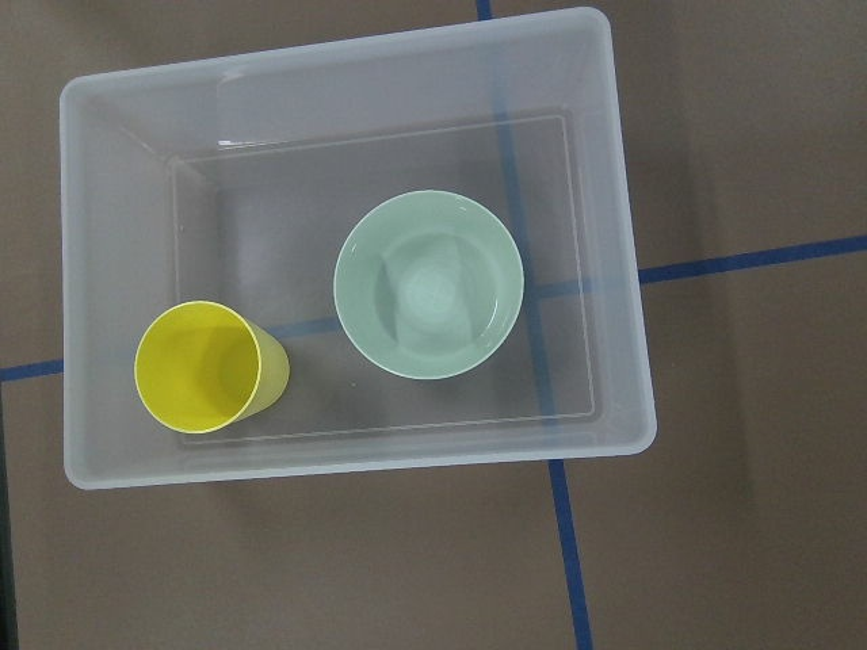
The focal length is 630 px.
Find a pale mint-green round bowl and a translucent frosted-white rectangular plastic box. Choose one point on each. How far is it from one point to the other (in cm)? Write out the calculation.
Pale mint-green round bowl: pixel (428, 274), depth ≈ 43.9 cm
Translucent frosted-white rectangular plastic box: pixel (221, 176), depth ≈ 46.6 cm
Gap across the image ≈ 17.0 cm
Depth gap = 46.6 − 43.9 = 2.7 cm
Total distance = √(gap across the image² + depth gap²) = √(17.0² + 2.7²) = 17.2 cm
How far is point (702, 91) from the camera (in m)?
0.434
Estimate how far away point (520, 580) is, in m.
0.414
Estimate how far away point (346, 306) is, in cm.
41.0
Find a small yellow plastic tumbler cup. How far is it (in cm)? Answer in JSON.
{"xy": [212, 369], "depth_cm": 43.5}
